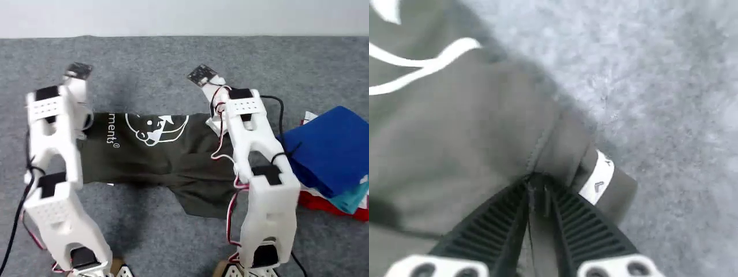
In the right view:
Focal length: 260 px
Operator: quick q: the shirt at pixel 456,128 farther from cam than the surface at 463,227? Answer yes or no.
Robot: yes
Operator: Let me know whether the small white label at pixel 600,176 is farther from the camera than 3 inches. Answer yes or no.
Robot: yes
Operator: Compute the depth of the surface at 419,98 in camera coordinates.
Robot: 4.4 inches
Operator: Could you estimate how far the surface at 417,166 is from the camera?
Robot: 4.6 inches
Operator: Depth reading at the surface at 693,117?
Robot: 5.5 inches
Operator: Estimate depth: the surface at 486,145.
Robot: 4.7 inches
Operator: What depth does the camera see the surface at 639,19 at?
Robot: 5.0 inches
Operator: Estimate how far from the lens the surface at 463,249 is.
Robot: 3.2 inches
